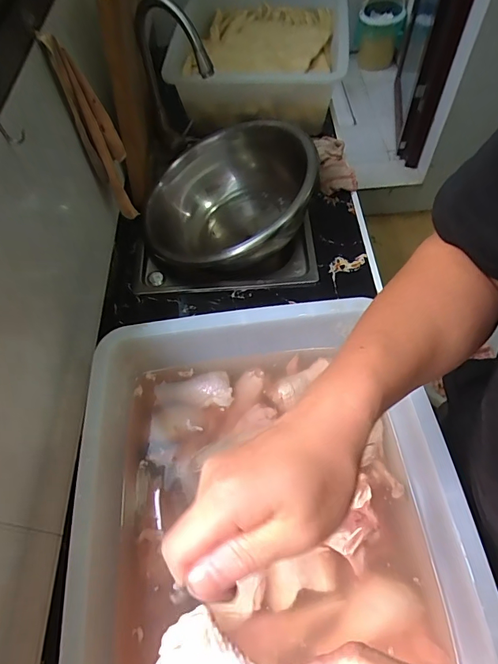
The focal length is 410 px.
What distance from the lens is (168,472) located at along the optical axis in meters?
0.52

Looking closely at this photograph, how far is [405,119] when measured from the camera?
1434 millimetres

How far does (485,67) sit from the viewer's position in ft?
3.72

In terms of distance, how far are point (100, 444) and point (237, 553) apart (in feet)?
1.14

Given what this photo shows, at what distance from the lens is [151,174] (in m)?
1.00

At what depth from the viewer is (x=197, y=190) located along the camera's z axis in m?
0.88

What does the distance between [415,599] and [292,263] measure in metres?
0.54

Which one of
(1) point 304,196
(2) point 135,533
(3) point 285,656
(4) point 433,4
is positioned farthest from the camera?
(4) point 433,4

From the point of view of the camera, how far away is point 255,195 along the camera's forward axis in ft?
3.04

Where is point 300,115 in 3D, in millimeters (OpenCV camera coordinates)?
(114, -484, 922)

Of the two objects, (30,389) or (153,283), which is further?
(153,283)

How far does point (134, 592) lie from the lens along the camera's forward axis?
44.0cm

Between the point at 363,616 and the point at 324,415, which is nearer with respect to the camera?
the point at 324,415

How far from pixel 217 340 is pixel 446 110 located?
3.765 ft

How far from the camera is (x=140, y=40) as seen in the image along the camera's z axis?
725 millimetres

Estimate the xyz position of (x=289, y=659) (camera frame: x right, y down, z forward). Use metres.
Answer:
(0.041, 0.332, 0.419)

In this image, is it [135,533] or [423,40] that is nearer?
[135,533]

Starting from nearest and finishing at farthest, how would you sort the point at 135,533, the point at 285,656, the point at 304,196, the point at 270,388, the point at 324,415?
1. the point at 324,415
2. the point at 285,656
3. the point at 135,533
4. the point at 270,388
5. the point at 304,196

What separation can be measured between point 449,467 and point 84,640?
403 mm

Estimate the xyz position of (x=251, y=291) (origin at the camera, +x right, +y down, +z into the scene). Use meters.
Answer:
(0.004, -0.073, 0.742)

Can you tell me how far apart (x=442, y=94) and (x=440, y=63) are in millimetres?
104

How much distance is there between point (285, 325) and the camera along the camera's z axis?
541 millimetres

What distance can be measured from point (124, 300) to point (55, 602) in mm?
442
